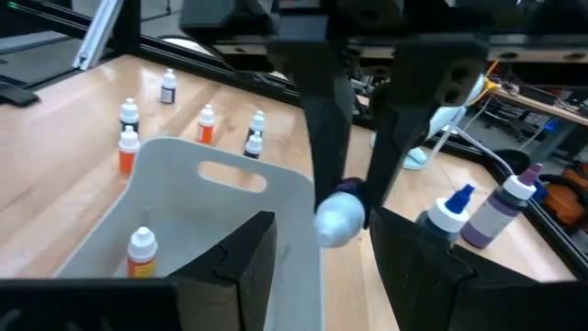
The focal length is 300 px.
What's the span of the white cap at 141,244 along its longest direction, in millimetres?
I'd guess 25 millimetres.
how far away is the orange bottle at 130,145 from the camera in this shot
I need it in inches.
Its depth is about 11.2 inches.
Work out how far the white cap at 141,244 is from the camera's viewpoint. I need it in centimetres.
Estimated at 19.8 centimetres.
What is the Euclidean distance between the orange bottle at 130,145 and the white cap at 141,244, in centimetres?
~12.6 centimetres
